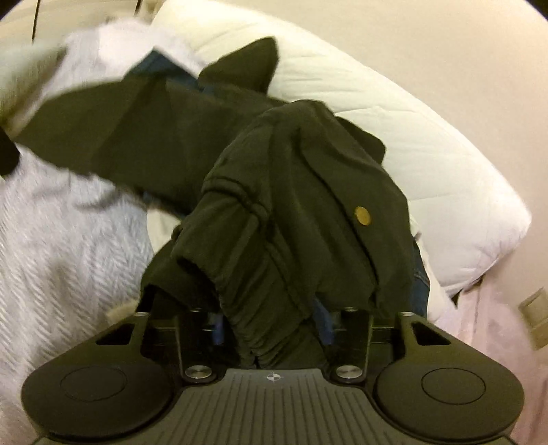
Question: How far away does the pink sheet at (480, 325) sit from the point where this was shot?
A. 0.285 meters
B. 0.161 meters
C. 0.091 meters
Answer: A

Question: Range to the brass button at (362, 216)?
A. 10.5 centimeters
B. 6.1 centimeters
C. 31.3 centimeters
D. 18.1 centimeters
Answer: D

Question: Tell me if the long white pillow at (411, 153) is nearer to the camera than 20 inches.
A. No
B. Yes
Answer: B

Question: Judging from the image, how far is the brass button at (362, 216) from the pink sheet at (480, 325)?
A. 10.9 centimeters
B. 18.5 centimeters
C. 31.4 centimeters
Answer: C

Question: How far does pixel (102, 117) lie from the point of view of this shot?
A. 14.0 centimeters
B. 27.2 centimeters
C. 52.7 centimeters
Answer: B

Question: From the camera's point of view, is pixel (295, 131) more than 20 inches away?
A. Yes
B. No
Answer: B

